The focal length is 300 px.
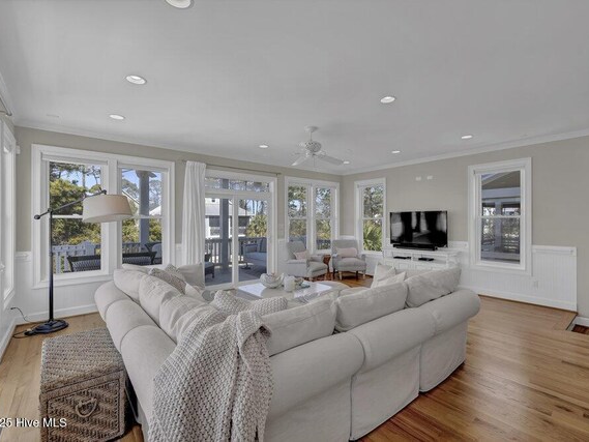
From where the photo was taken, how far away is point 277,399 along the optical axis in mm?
1365

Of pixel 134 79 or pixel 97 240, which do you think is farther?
pixel 97 240

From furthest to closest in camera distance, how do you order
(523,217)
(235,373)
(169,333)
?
(523,217) > (169,333) > (235,373)

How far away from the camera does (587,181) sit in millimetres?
4113

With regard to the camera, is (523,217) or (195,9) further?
(523,217)

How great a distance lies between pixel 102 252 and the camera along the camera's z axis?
460 cm

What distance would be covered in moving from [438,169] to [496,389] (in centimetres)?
441

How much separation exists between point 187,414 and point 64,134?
15.1ft

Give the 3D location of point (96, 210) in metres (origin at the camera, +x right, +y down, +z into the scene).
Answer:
(-2.02, -0.11, 3.12)

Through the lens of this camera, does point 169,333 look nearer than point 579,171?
Yes

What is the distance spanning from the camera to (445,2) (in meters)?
1.76

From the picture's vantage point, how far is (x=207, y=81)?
2815mm

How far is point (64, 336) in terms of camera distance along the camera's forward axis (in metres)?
2.18

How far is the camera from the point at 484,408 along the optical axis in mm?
2130

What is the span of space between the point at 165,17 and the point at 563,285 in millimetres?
5896

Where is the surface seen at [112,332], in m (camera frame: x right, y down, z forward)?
(-1.20, 0.74, 2.01)

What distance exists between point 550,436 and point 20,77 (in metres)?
5.01

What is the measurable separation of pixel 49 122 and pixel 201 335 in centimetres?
428

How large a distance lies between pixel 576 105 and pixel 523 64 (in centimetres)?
150

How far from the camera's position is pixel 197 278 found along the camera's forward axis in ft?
12.5

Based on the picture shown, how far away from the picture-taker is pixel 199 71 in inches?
104

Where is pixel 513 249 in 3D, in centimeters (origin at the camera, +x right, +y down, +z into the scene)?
(379, 50, 499)

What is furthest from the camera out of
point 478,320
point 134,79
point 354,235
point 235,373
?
point 354,235
